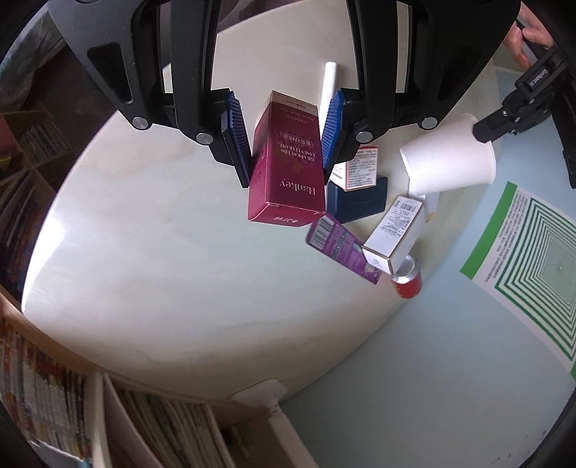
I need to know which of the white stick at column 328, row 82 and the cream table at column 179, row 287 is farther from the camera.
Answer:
the cream table
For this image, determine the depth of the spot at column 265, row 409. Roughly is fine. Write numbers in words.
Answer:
forty-nine centimetres
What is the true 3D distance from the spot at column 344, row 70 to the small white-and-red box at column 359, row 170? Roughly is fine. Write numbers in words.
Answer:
twelve centimetres
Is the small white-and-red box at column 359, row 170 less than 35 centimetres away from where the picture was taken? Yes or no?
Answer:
yes
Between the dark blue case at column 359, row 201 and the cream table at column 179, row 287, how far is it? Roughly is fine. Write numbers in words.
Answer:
twenty-three centimetres
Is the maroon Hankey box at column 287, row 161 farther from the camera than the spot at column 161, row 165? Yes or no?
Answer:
no
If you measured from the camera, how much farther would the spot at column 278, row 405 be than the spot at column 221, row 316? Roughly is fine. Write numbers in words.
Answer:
sixteen centimetres
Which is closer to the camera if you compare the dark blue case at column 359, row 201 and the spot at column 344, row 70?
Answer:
the spot at column 344, row 70
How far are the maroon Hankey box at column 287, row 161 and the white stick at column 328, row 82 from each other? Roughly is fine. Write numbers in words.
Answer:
sixteen centimetres
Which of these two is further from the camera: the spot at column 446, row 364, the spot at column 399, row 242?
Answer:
the spot at column 446, row 364
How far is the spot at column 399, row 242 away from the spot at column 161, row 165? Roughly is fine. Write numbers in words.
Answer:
twenty-nine centimetres
